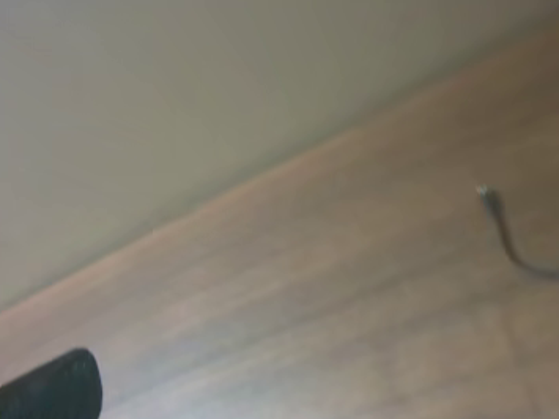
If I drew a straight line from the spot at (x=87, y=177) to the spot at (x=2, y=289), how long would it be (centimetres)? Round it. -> 27 cm
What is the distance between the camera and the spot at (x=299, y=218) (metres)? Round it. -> 0.58 m
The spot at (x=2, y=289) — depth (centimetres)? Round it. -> 81 cm
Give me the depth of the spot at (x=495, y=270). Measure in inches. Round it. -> 16 in
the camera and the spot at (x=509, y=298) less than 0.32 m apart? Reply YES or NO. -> NO
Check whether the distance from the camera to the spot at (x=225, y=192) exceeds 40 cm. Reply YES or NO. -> YES
